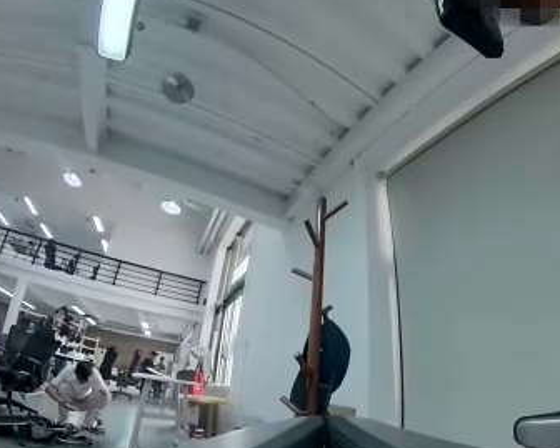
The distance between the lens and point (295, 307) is 2.09 m.
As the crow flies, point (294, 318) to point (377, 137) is 1.67 m.
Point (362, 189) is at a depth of 1.87 m.
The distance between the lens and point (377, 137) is 2.00 m.
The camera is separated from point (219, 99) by 2.11 m.
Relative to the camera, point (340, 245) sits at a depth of 1.84 m.
